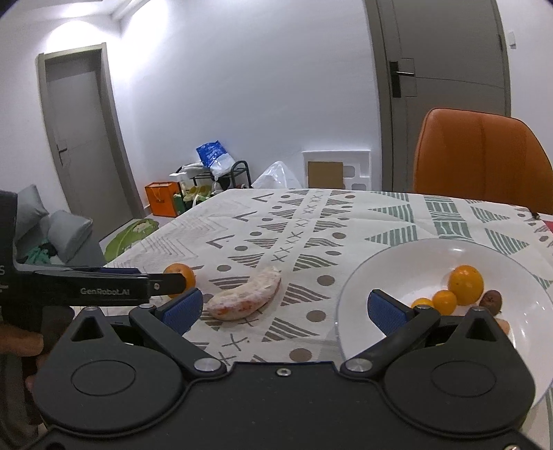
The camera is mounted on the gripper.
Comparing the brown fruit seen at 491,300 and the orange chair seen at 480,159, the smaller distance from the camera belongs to the brown fruit.
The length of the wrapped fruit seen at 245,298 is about 8.3 centimetres.
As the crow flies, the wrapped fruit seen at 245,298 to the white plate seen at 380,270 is 13.1 centimetres.
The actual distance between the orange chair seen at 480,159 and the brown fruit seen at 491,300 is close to 58.0 centimetres.
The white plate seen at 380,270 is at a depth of 23.1 centimetres.
